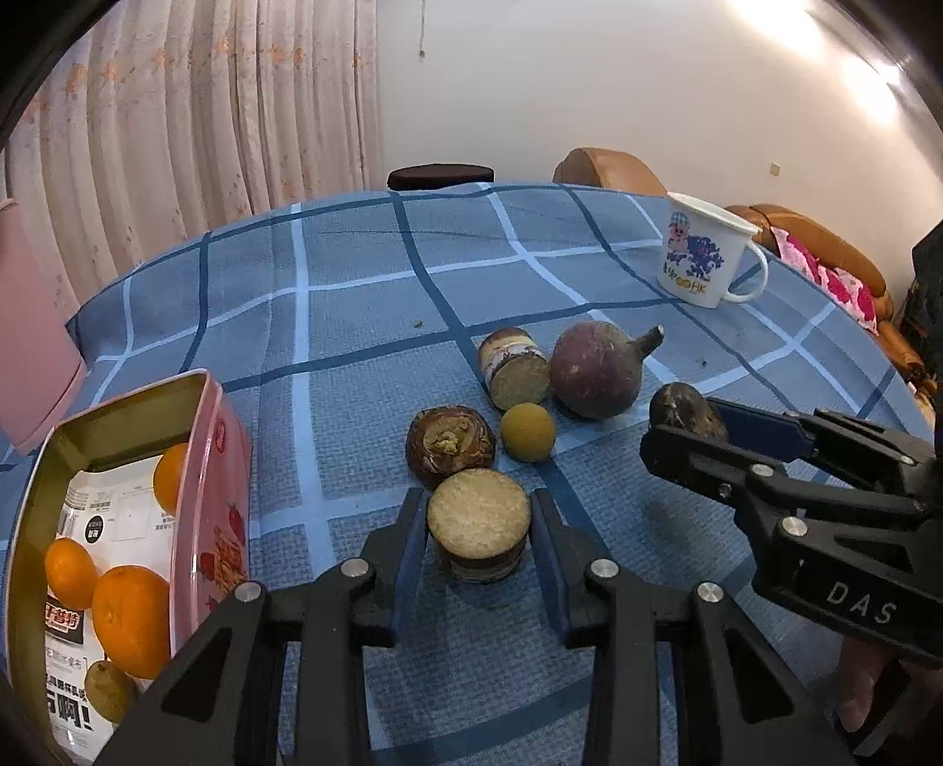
After turning the image a quarter turn clockwise, would the yellow-green fruit at column 528, row 429 sit above or below the white mug at column 705, row 240? above
Suppose someone rolled the white mug at column 705, row 240 directly at the yellow-green fruit at column 528, row 429. Would it head toward the left or right of the photo? left
Cutting a taut straight cable from the camera to each object, which object, the yellow-green fruit at column 528, row 429 or the white mug at column 705, row 240, gets the longer cable? the white mug
